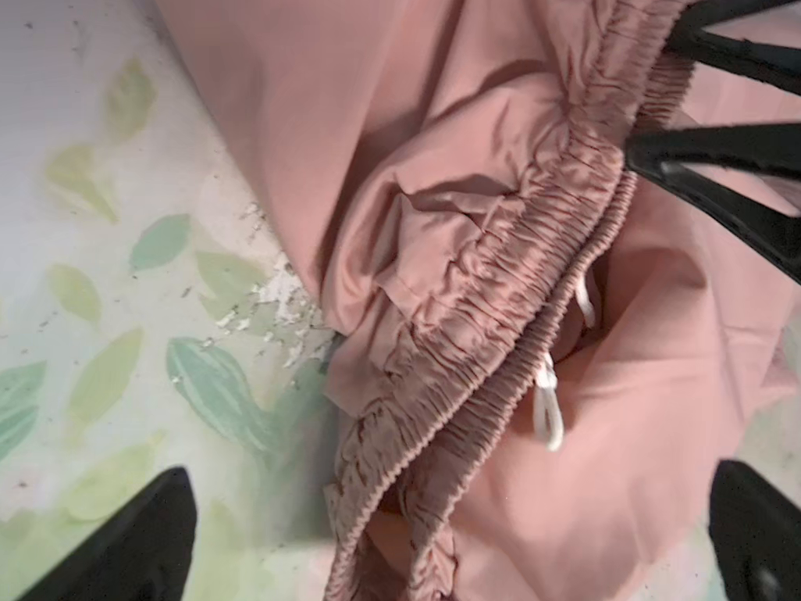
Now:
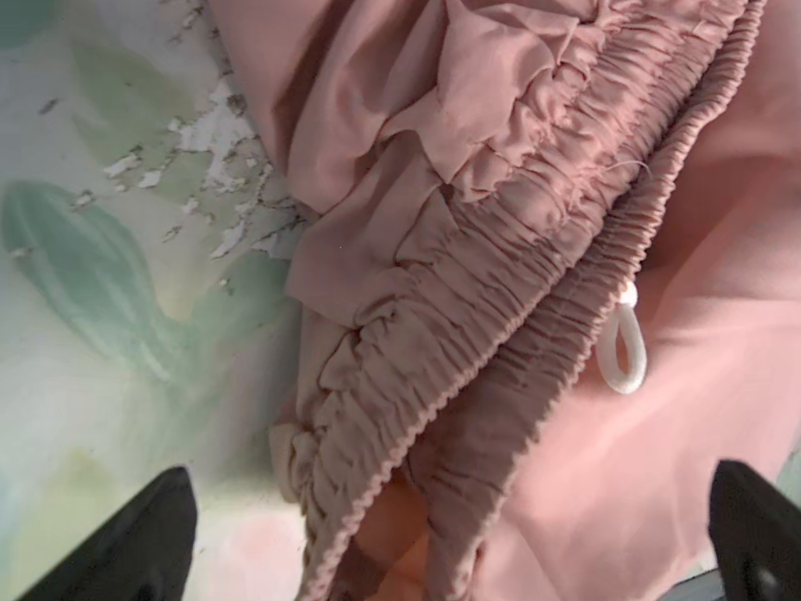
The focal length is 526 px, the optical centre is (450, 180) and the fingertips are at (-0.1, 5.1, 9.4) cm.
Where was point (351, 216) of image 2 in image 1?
[360, 341]
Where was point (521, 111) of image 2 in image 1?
[452, 270]
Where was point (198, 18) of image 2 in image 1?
[263, 222]
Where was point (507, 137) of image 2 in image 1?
[442, 289]
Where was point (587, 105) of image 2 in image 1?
[502, 260]
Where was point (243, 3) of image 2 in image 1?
[287, 213]
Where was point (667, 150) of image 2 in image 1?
[563, 283]
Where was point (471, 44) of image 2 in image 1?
[415, 233]
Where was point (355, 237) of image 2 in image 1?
[363, 354]
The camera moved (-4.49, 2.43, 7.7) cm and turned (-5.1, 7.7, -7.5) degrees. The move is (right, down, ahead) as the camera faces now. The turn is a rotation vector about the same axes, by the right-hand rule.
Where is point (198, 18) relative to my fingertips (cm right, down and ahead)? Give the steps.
In image 1: (263, 222)
Lens distortion: small, but non-square pixels can throw off triangulation
Depth by eye ~ 13.9 cm
Right of the camera ~ -6.7 cm
Down from the camera ~ -4.0 cm
Offset = (right, down, depth) - fingertips = (-6.7, -4.0, 13.9) - (-0.1, 5.1, 9.4) = (-6.6, -9.1, 4.5) cm
Is that point where the fingertips would close? no
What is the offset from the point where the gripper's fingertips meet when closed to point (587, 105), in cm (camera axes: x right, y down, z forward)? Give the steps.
In image 1: (502, 260)
Lens distortion: small
With the camera's turn undone = (502, 260) rotated by (5.1, -7.7, 7.5) degrees = (423, 214)
Parallax in x = 423 - 587 = -164 px
Pixels from centre = 423 - 450 = -27 px
Depth = (focal length * move right - pixels from centre * move ahead) / parallax = (526 * (-4.49) - (-27) * 7.7) / (-164) = (-2361.74 - (-207.9)) / (-164) = -2153.84 / (-164) = 13.1 cm
Right of the camera ~ 3.4 cm
Down from the camera ~ -1.7 cm
Offset = (right, down, depth) - fingertips = (3.4, -1.7, 13.1) - (-0.1, 5.1, 9.4) = (3.5, -6.8, 3.7) cm
Is that point where the fingertips would close? no
